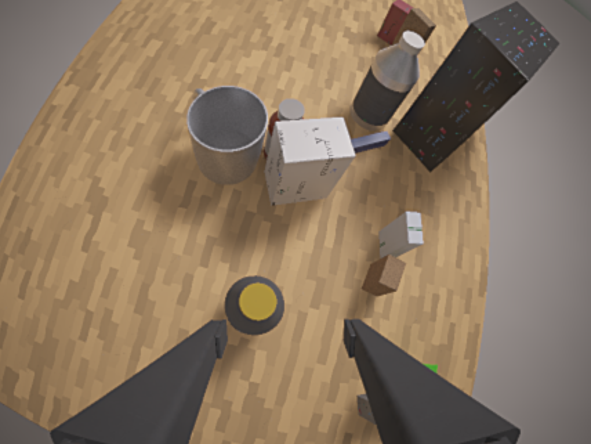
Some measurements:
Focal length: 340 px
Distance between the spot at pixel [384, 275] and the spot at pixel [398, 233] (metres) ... 0.057 metres
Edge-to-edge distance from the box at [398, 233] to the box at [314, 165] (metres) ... 0.085 metres
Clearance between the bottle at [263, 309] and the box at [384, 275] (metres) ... 0.116 metres
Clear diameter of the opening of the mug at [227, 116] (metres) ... 0.088 metres
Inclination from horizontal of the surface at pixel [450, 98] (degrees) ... 90 deg
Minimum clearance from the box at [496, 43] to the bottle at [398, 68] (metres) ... 0.012 metres
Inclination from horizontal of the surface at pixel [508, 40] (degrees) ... 0 deg
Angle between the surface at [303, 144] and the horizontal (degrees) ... 0 deg
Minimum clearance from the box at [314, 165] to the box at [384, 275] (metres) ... 0.106 metres
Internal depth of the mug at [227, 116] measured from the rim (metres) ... 0.089 metres
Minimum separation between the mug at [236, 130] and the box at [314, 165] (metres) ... 0.009 metres
